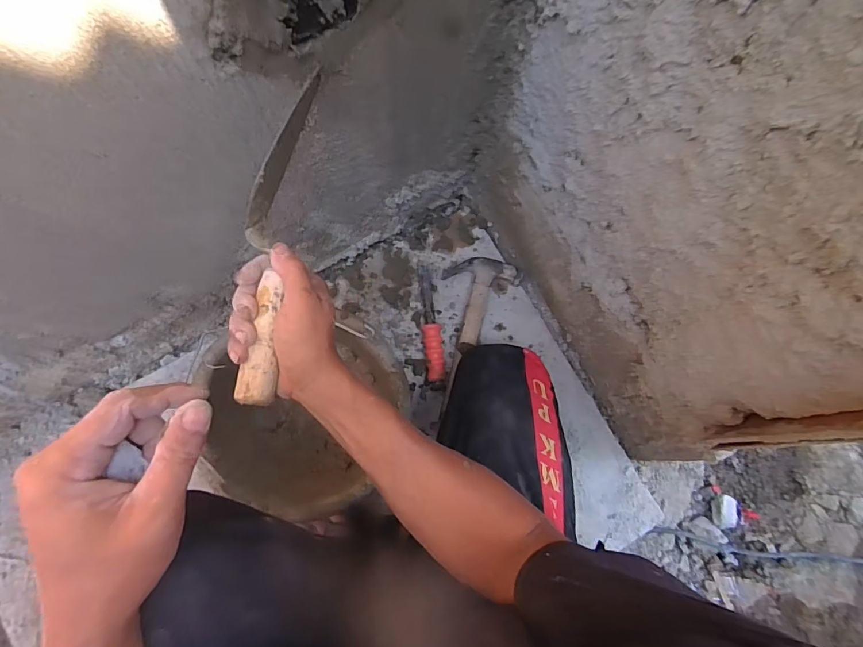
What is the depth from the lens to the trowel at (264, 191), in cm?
38.3
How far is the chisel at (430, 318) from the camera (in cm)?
73.5
